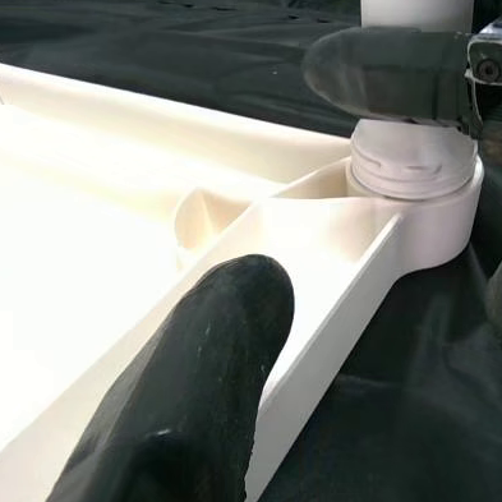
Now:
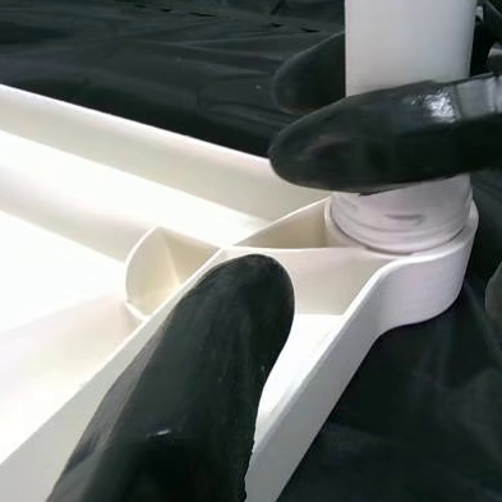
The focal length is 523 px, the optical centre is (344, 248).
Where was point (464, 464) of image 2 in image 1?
[463, 408]
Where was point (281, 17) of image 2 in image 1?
[298, 9]
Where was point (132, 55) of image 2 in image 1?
[155, 48]
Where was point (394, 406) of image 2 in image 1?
[399, 359]
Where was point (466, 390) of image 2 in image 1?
[468, 345]
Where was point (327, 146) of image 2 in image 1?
moved
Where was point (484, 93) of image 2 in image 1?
moved
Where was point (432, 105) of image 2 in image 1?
moved
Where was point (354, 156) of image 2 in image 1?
moved
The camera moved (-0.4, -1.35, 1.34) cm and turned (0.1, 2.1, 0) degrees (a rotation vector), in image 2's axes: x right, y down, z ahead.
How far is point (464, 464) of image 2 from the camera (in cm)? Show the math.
Same point in image 1: (463, 408)
Lens distortion: small
Corrected for the turn = (463, 408) rotated by (-0.1, -2.1, 0) degrees = (443, 408)
Parallax in y = 408 - 464 = -56 px
Pixels from centre = 408 - 248 = 160 px
Depth = (focal length * move down - pixels from centre * move ahead) / parallax = (523 * (-1.35) - 160 * 1.34) / (-56) = (-706.05 - 214.4) / (-56) = -920.45 / (-56) = 16.4 cm
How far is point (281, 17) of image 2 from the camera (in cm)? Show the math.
Same point in image 1: (298, 9)
Lens distortion: small
Corrected for the turn = (298, 9) rotated by (-0.1, -2.1, 0) degrees = (279, 9)
Parallax in y = 9 - 17 = -8 px, too small to triangulate
Depth by eye ~ 49.9 cm
